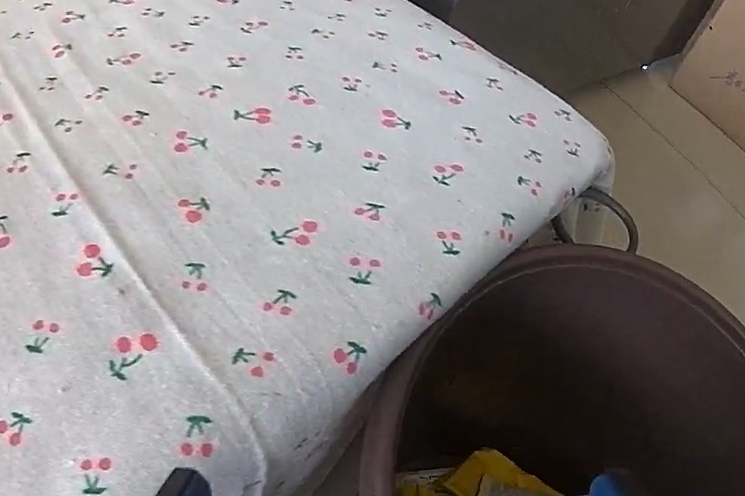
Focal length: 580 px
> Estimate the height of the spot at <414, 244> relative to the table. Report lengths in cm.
0.0
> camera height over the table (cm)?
16.1
